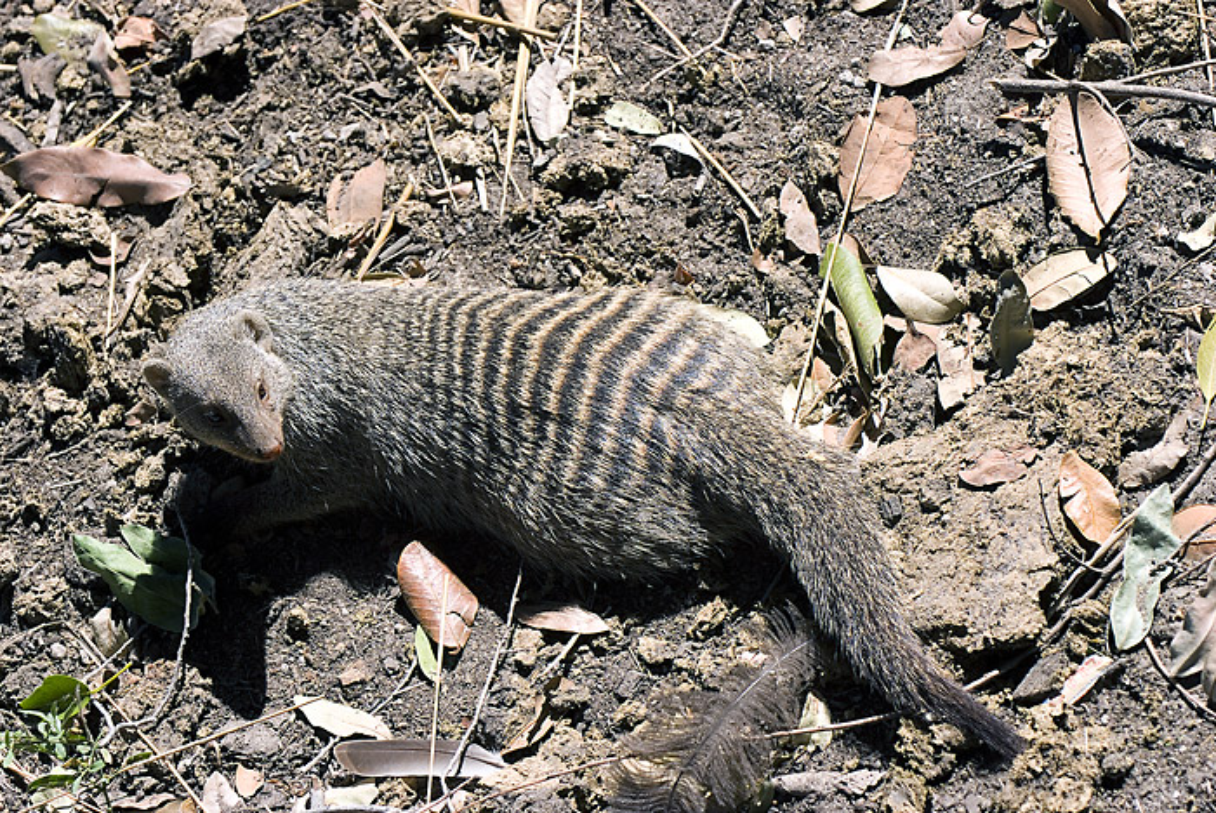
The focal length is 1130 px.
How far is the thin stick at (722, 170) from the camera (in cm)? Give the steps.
Edges: (683, 130), (762, 218)
Real size ≈ 41.7 cm
Size in the image = √((762 - 683)² + (218 - 130)²) = 118 px
Depth = focal length · real size / size in the image = 1130 · 41.7 / 118 = 399.3 cm
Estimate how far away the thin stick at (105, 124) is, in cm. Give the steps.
Edges: (77, 146), (132, 102)
Real size ≈ 27.9 cm
Size in the image = √((132 - 77)² + (146 - 102)²) = 70 px
Depth = focal length · real size / size in the image = 1130 · 27.9 / 70 = 450.4 cm
